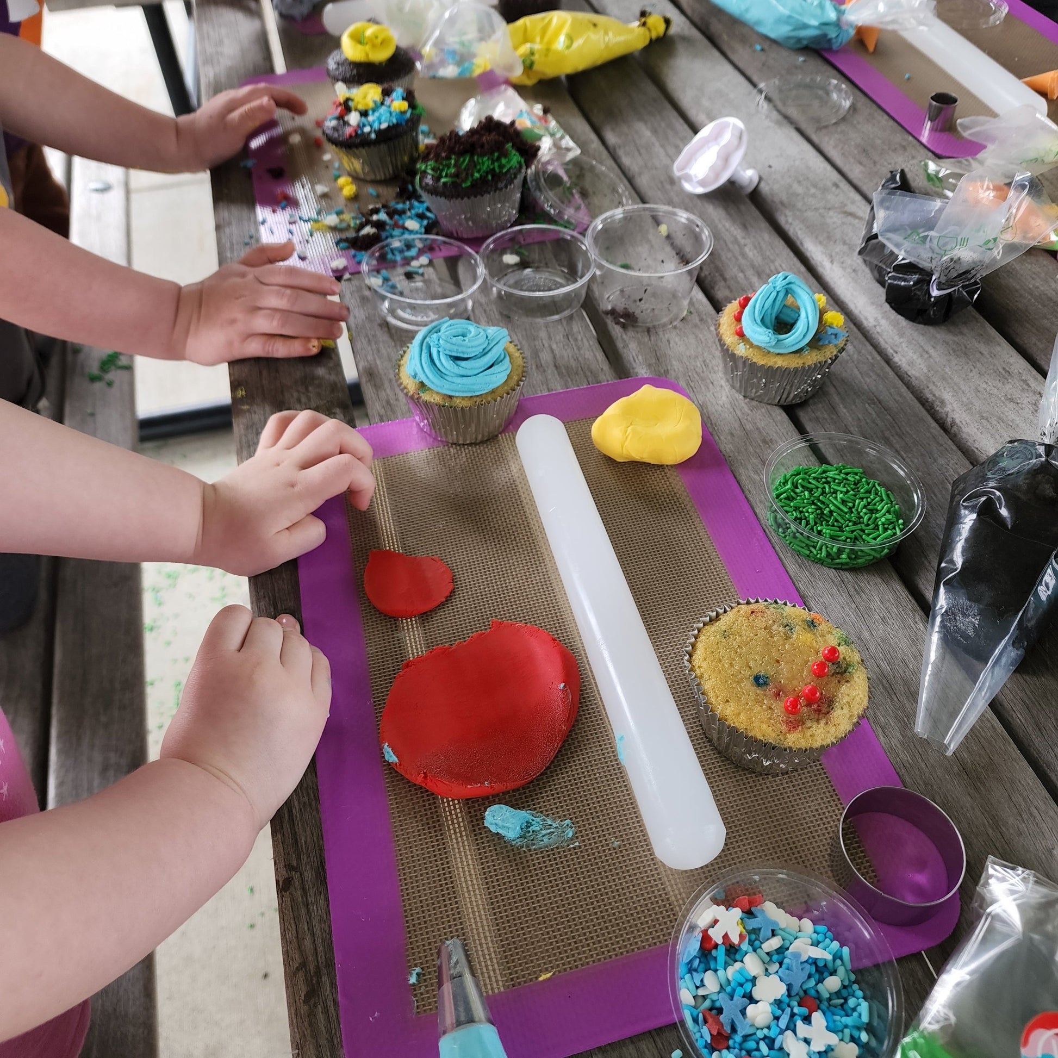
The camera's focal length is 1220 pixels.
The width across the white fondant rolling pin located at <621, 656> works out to 2.5 cm.
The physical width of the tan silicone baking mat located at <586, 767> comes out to 21.1 cm.
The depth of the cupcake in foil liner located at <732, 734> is 48.0 cm.
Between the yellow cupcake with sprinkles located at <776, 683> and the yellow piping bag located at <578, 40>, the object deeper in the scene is the yellow piping bag.
